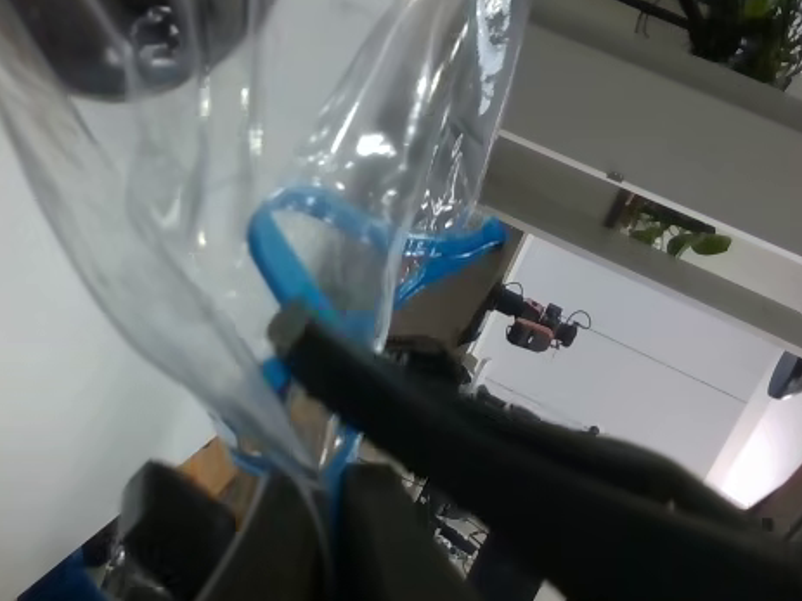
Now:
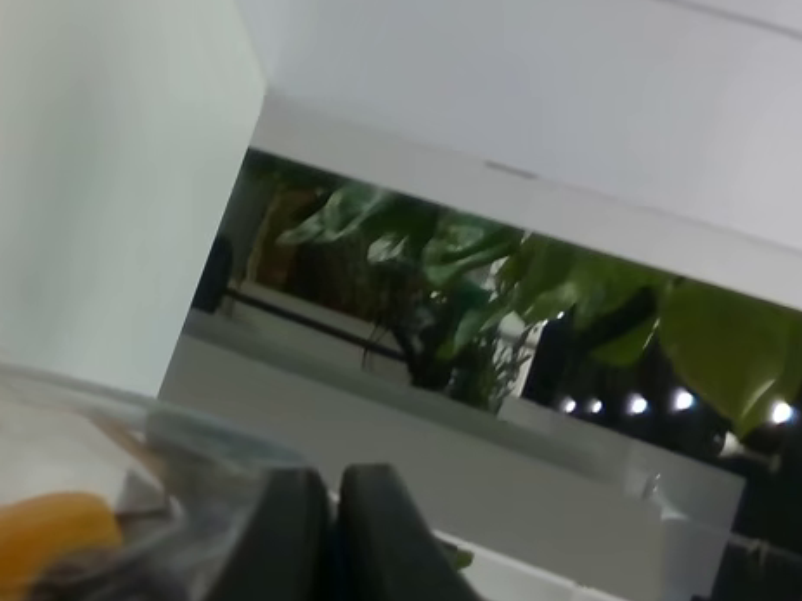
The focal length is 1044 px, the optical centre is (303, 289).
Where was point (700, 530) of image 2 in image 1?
out of view
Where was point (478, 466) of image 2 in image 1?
[757, 149]
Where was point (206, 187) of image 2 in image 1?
out of view
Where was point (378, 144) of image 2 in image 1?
out of view
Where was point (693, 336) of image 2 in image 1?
out of view
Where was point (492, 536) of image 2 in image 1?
[761, 224]
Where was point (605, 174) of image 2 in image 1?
out of view
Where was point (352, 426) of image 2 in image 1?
[616, 98]
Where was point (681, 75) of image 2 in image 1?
out of view
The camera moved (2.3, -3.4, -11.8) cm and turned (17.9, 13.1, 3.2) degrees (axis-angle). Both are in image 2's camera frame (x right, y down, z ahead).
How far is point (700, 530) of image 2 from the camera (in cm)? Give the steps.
Same point in image 1: out of view, so can't triangulate
Estimated depth ≈ 556.0 cm
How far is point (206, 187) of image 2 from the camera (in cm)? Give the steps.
Same point in image 1: out of view, so can't triangulate
Estimated depth ≈ 87.3 cm
